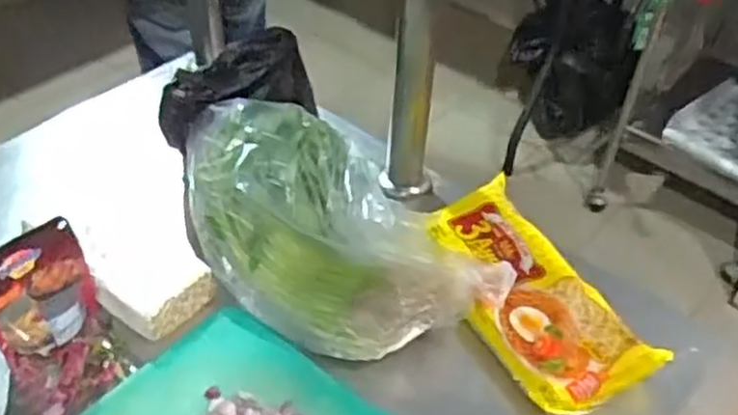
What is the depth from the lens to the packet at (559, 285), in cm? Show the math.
Edges: (444, 207), (619, 392)
Real size across the line of sight ≈ 22.0 cm
Size in the image = √((619 − 444)² + (392 − 207)²) = 255 px
Focal length ≈ 760 px
Depth = focal length × real size ÷ size in the image = 760 × 22.0 ÷ 255 = 65.6 cm
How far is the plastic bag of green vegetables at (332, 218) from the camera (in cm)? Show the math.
Edges: (211, 105), (447, 324)
Real size across the line of sight ≈ 28.5 cm
Size in the image = √((447 − 211)² + (324 − 105)²) = 322 px
Depth = focal length × real size ÷ size in the image = 760 × 28.5 ÷ 322 = 67.3 cm
